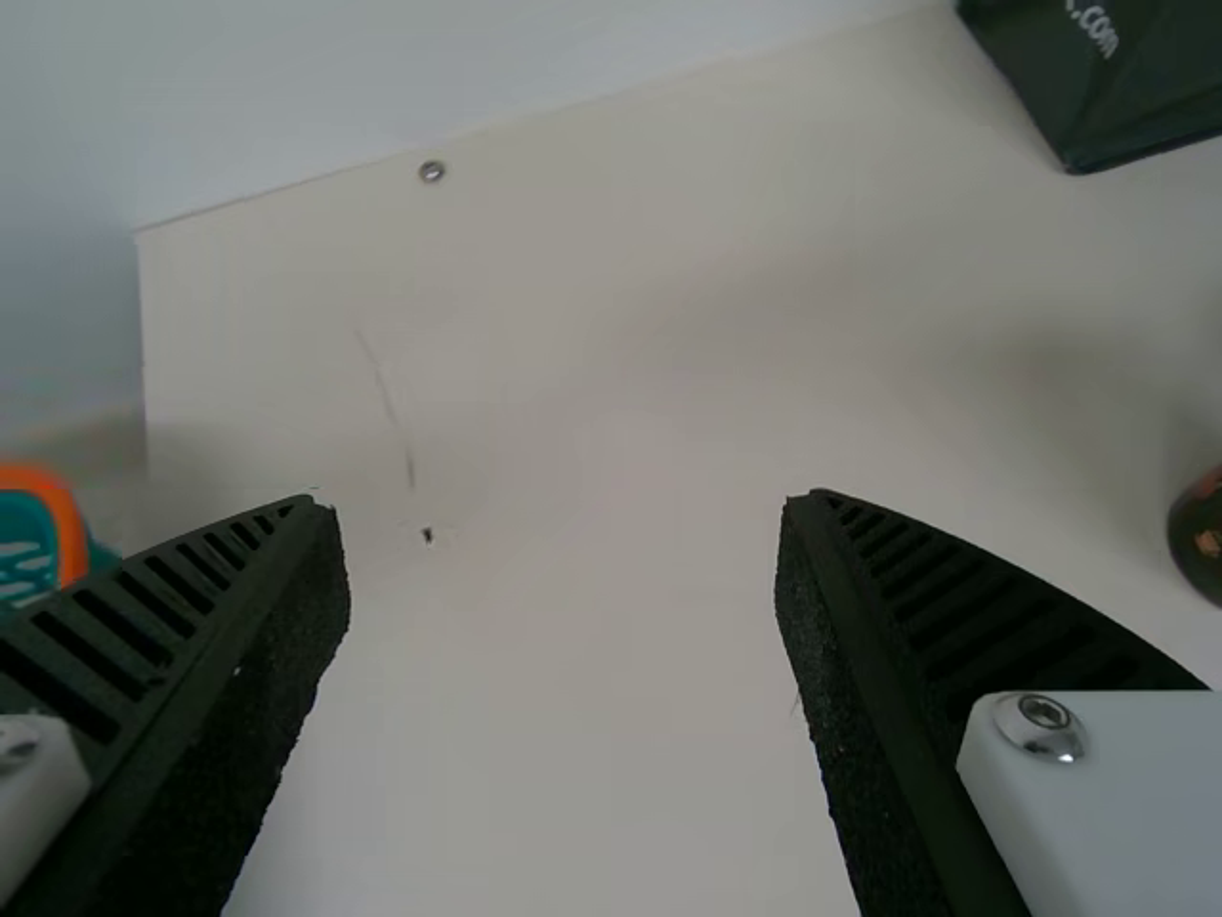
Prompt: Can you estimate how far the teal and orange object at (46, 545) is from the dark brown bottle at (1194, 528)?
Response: 51.4 cm.

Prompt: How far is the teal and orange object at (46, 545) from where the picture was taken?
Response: 35.8 cm.

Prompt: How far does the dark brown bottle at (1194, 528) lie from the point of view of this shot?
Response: 29.8 cm.

